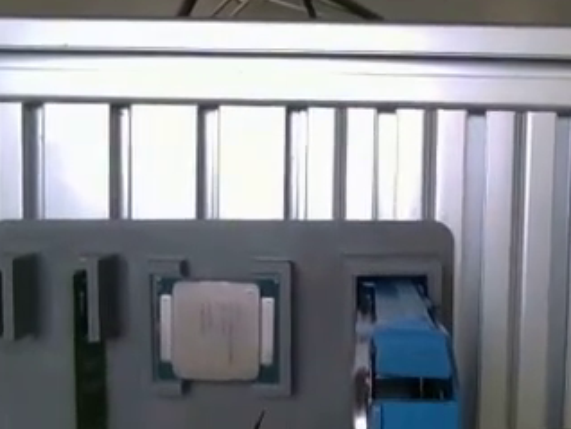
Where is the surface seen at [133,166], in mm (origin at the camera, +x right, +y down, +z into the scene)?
(-67, -22, 324)

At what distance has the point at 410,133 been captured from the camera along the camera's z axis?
12.22 inches

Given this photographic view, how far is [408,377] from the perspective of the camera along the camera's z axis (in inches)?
6.24

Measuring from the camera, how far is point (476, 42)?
0.305 m

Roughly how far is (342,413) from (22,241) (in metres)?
0.160

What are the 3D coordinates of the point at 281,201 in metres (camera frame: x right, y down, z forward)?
(-0.001, -0.005, 0.316)

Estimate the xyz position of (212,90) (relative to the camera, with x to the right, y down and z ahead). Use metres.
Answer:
(-0.032, -0.055, 0.319)

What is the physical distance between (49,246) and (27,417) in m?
0.078

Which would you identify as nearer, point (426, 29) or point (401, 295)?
point (401, 295)

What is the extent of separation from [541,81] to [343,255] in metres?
0.117

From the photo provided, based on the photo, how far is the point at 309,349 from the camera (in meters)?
0.309

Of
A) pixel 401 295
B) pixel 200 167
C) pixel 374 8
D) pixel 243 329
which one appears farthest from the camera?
pixel 374 8

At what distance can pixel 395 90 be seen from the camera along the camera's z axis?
31.0cm

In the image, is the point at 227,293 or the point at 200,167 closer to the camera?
the point at 227,293

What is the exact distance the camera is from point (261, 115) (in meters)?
0.317

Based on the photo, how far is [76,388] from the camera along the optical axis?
29.4cm

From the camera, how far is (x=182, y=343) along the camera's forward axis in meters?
0.302

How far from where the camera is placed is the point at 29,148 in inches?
13.02

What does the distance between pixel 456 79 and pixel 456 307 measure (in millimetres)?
102

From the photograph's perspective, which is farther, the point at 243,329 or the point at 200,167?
the point at 200,167

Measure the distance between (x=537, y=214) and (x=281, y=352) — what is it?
0.423 feet

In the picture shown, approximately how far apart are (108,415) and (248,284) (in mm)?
91

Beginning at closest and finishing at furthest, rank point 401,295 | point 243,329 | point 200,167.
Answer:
point 401,295
point 243,329
point 200,167
